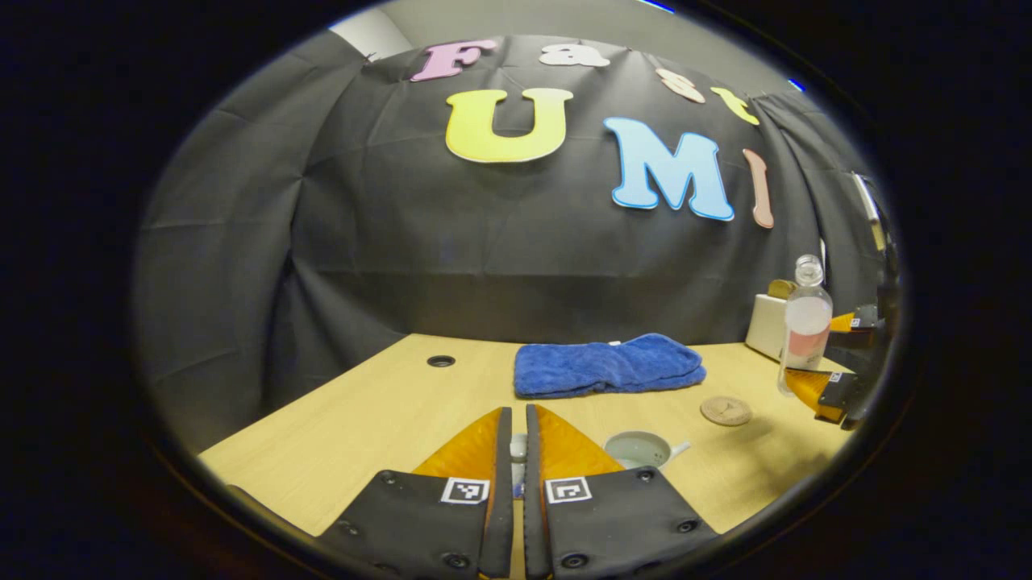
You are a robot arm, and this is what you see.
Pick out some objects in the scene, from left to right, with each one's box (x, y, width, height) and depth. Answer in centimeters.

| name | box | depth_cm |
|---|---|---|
| yellow letter | [446, 88, 127, 75] | 54.4 |
| blue towel | [514, 334, 192, 64] | 42.5 |
| blue letter | [603, 118, 131, 103] | 53.3 |
| gray cup | [603, 431, 87, 38] | 18.8 |

